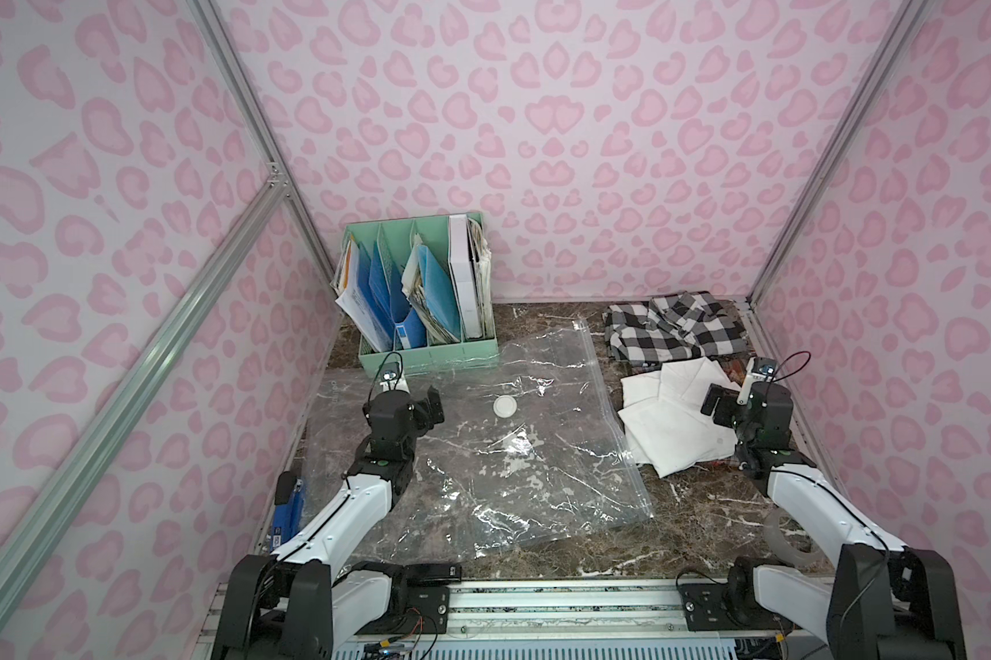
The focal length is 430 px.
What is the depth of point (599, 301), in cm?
124.1
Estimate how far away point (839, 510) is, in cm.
50.7
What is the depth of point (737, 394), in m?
0.793
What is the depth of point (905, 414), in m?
0.794
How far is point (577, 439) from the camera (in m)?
0.967
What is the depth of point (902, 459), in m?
0.798
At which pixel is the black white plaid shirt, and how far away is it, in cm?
(706, 321), 114.8 cm
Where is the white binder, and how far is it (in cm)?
(460, 253), 96.5 cm
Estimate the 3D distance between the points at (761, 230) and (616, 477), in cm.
72.7
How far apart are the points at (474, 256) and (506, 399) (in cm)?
33.7
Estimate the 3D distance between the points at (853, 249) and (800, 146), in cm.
25.0
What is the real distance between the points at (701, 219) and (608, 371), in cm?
44.7
